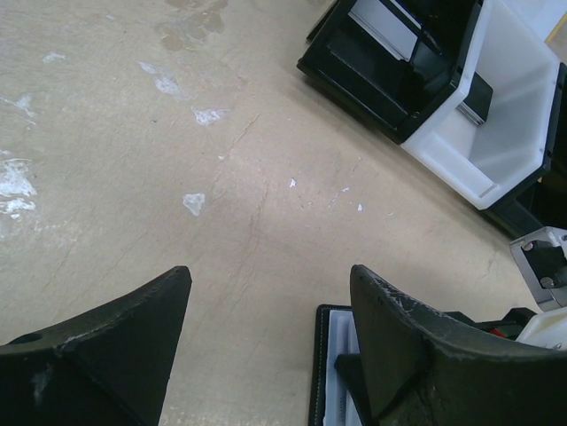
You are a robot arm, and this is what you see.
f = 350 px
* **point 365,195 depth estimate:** 33 centimetres
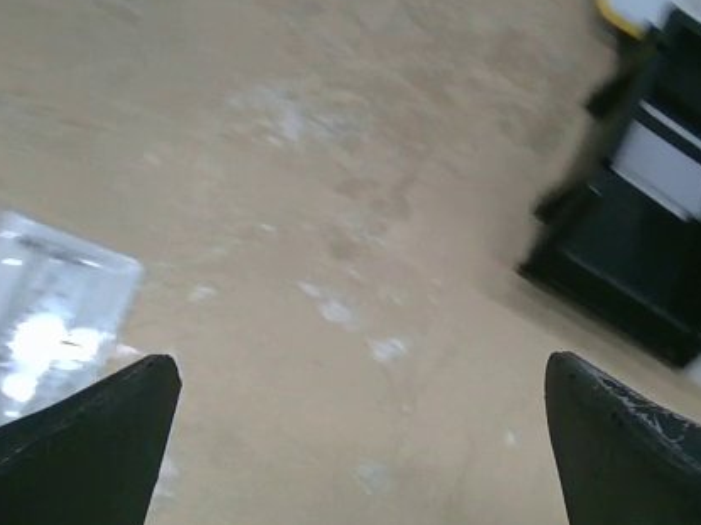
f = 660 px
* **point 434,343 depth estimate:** 38 centimetres
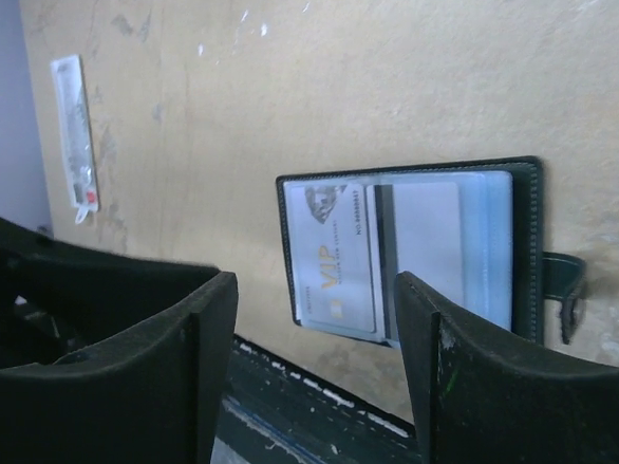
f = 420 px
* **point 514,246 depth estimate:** 18 centimetres
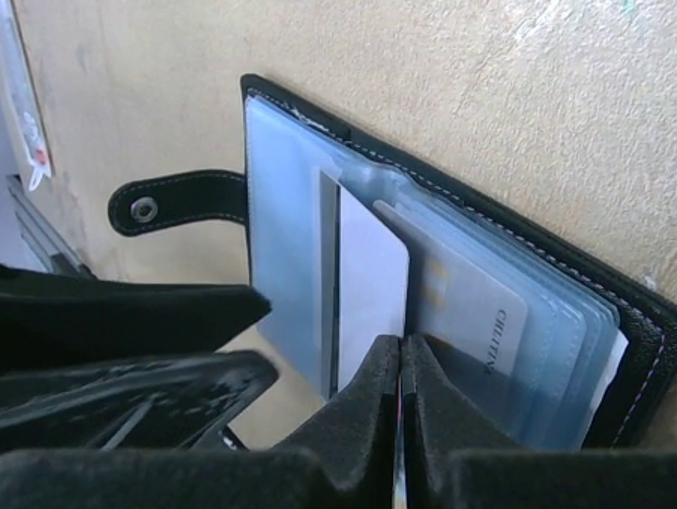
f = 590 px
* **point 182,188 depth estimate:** 21 centimetres
